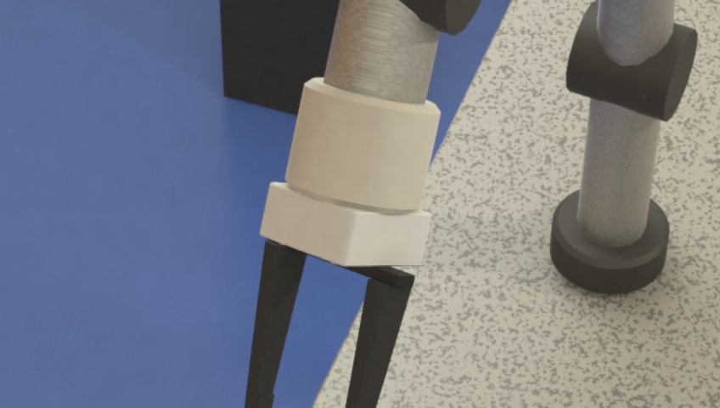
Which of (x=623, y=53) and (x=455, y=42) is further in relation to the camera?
(x=455, y=42)

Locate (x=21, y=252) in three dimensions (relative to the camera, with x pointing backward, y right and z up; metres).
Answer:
(-2.783, -0.413, -0.060)

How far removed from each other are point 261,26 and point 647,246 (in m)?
1.289

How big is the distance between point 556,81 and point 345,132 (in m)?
0.785

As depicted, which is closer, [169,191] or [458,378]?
[458,378]

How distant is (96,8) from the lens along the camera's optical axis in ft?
10.180

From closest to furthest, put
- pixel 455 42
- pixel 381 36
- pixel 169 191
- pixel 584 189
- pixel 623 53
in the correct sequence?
1. pixel 381 36
2. pixel 623 53
3. pixel 584 189
4. pixel 169 191
5. pixel 455 42

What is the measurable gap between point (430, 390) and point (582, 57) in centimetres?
25.8

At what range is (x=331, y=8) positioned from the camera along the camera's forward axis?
2802 millimetres

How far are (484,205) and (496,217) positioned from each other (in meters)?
0.015

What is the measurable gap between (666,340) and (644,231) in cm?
8.3

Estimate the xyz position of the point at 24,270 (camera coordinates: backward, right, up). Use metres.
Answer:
(-2.762, -0.407, -0.081)

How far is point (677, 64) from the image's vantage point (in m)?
1.517

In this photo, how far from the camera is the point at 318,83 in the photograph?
1071 millimetres

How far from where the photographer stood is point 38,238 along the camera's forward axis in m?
2.800

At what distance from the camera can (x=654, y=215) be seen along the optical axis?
1.668 m

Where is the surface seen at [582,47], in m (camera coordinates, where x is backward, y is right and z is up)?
(-1.528, 0.149, 0.105)

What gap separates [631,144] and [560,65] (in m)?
0.273

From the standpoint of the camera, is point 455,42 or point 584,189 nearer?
point 584,189

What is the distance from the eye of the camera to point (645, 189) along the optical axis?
1616 millimetres

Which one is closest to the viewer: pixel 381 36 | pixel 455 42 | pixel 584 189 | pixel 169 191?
pixel 381 36

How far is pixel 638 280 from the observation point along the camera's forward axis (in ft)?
5.418

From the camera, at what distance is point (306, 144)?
106.9 cm
